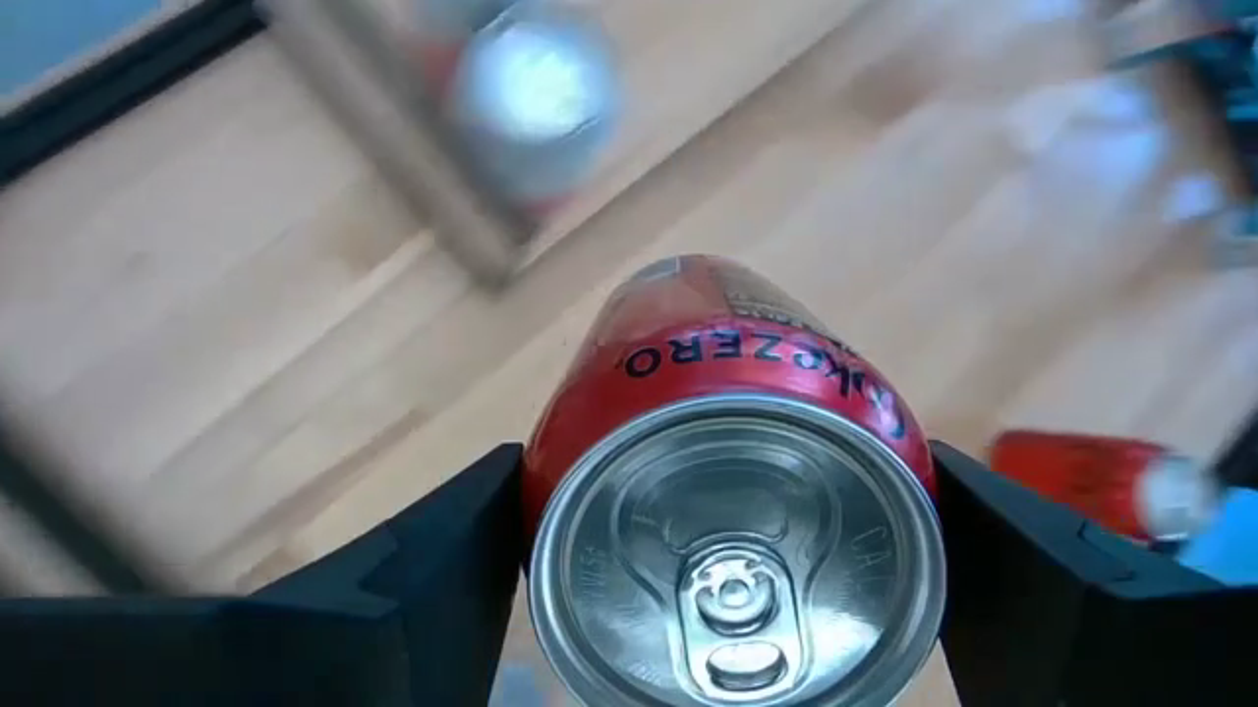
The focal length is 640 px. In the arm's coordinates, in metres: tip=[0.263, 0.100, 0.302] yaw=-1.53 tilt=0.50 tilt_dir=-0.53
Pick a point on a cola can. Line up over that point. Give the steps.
Cola can: pixel (736, 566)
Spot straight below the gripper: (693, 470)
Offset right in the image ≈ -0.004 m
Offset up in the image ≈ -0.010 m
Image right, in the arm's axes = (cos(yaw), sin(yaw)) = (cos(-1.53), sin(-1.53)) = (0.041, -0.999)
Image up, in the arm's axes = (-sin(yaw), cos(yaw)) = (0.999, 0.041)
Move = offset right · image right + offset up · image up = -0.004 · (0.041, -0.999) + (-0.010) · (0.999, 0.041) = (-0.010, 0.004) m
New position = tip + move = (0.263, 0.100) + (-0.010, 0.004) = (0.253, 0.104) m
Distance to move = √((-0.010)² + 0.004²) = 0.011 m
Lined up to begin with (within 0.02 m)? 0.011 < 0.02, so yes
